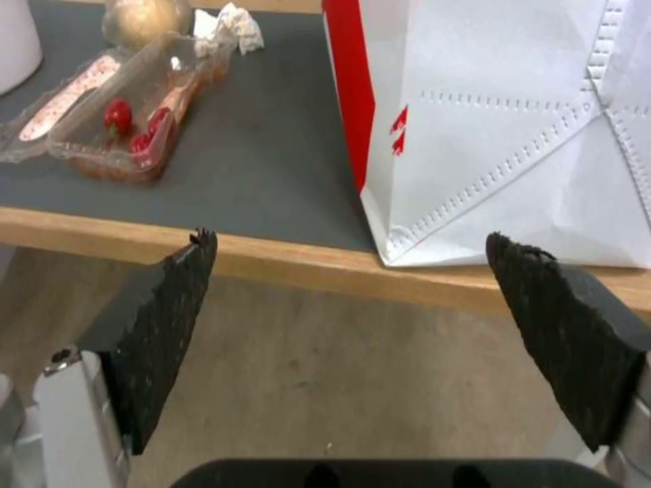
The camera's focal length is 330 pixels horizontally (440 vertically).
Prompt: What's the depth to the bag located at (508, 136)?
Response: 19.2cm

Prompt: The spot at (71, 158) is how far from the camera?
Response: 30.5cm

Prompt: Depth reading at the spot at (342, 148)?
Response: 33.3cm

